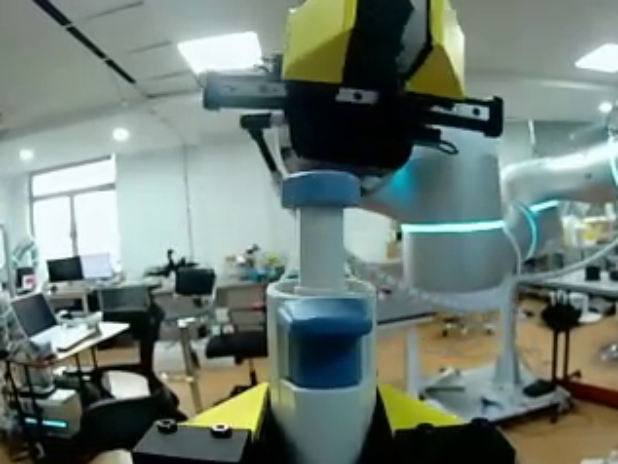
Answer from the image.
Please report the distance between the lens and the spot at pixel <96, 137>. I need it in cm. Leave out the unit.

429.2

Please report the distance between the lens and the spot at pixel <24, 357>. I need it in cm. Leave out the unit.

151.4

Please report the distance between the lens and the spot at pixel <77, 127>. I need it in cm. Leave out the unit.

380.3

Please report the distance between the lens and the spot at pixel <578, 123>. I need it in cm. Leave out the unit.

555.9

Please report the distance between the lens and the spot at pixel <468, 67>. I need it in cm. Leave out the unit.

365.7

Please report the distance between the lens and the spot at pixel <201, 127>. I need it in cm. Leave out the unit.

472.3

